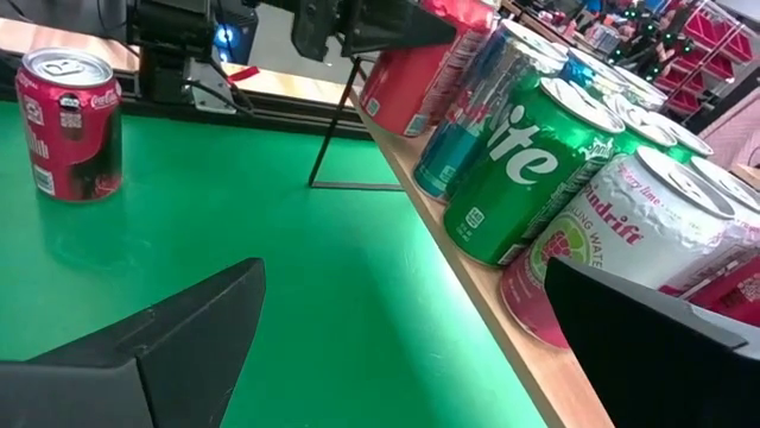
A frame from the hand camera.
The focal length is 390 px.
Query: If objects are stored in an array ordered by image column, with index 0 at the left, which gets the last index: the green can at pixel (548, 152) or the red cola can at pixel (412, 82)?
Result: The green can.
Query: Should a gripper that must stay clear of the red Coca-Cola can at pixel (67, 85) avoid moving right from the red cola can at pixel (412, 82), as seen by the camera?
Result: No.
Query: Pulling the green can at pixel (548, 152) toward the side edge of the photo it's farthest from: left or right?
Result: Left.
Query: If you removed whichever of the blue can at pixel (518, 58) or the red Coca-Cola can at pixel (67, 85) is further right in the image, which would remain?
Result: The red Coca-Cola can.
